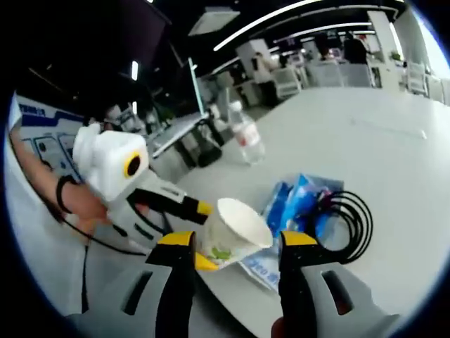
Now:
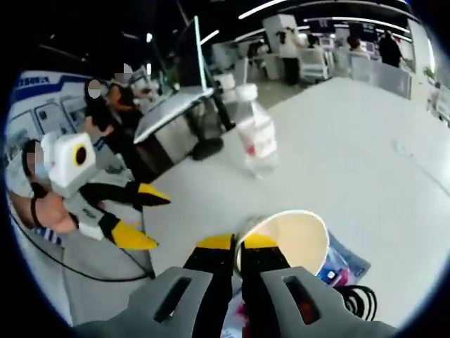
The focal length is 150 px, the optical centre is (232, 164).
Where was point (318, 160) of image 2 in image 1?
[292, 145]
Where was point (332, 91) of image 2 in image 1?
[301, 101]
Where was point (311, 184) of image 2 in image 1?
[289, 159]
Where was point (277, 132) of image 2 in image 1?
[260, 137]
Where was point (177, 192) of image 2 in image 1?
[192, 189]
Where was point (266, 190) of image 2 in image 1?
[259, 169]
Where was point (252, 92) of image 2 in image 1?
[238, 105]
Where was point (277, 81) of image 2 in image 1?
[257, 106]
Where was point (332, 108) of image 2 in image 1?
[301, 113]
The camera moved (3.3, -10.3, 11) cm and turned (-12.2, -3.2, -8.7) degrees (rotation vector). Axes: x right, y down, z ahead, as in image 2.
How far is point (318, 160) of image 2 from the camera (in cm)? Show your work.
In image 1: (292, 145)
Lens distortion: too large to triangulate
Depth ≈ 27.3 cm
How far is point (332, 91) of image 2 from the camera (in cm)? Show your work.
In image 1: (301, 101)
Lens distortion: too large to triangulate
Depth ≈ 49.6 cm
